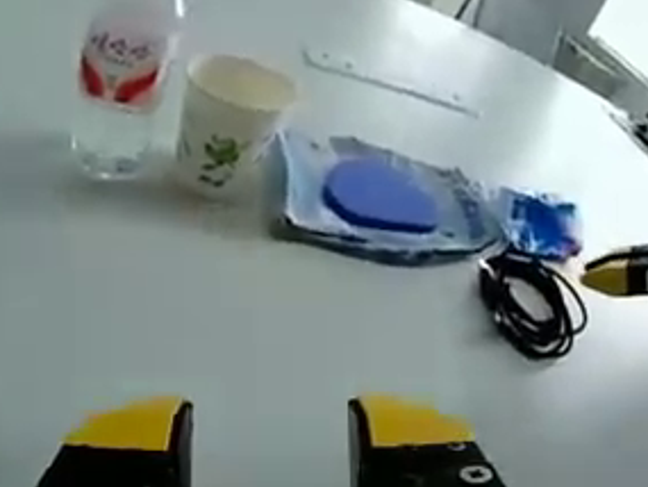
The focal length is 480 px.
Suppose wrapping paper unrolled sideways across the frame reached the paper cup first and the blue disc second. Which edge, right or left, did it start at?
Left.

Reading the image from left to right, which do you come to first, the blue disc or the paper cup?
The paper cup.

